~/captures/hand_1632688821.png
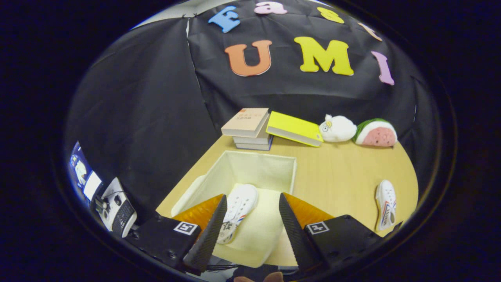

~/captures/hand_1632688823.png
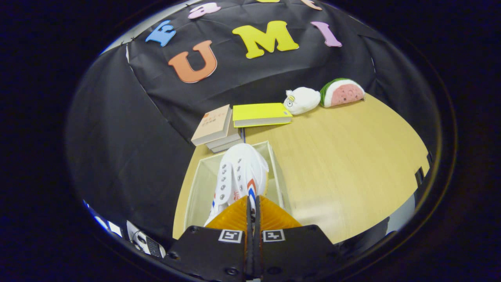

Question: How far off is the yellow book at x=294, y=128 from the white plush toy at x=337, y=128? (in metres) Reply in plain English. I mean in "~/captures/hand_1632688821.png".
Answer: I get 0.216 meters.

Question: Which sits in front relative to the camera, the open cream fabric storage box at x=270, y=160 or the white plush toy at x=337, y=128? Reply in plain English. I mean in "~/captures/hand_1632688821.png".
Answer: The open cream fabric storage box, by the look of it.

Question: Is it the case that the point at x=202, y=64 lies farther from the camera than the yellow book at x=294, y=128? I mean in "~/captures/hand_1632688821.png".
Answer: yes

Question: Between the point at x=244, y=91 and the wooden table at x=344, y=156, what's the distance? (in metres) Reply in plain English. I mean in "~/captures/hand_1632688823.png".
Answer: Best guess: 0.517 meters.

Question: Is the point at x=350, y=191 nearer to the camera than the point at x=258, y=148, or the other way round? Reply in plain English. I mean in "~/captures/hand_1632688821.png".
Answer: The point at x=350, y=191, I think.

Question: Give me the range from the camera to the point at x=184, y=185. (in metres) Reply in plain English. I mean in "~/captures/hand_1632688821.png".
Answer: Maybe 0.446 meters.

